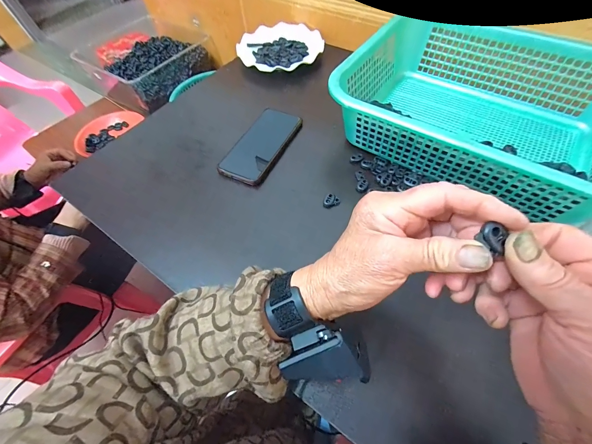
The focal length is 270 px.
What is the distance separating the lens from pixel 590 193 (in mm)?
272

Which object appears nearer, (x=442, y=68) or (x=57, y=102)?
(x=442, y=68)

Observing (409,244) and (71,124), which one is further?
(71,124)

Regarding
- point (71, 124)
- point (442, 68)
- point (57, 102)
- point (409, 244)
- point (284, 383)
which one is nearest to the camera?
point (409, 244)

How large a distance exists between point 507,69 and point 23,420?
0.702 meters

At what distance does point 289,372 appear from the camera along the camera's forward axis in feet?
0.782

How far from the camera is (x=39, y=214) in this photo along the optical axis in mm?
848

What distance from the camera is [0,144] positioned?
1.106 m

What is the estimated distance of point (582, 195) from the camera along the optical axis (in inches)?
10.90

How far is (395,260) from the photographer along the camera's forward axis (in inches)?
6.88

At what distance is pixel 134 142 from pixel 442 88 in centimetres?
55.6

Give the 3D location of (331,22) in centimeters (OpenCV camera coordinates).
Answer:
(8.5, -47.5, 65.2)

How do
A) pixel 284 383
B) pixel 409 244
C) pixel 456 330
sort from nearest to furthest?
pixel 409 244, pixel 284 383, pixel 456 330

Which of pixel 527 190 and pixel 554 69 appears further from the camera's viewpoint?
pixel 554 69

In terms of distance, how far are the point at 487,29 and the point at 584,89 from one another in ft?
0.552

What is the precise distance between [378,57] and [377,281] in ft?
1.356

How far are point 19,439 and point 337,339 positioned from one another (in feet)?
0.671

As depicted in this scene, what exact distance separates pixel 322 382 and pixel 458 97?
1.703 feet

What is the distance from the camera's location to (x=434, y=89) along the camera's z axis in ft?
1.658

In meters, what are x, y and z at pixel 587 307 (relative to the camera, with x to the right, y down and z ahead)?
(0.150, 0.044, 0.141)

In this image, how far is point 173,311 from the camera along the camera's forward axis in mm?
275

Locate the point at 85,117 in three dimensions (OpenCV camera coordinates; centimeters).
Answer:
(-68.3, -33.8, 88.8)

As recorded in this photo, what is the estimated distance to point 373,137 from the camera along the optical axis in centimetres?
39.2
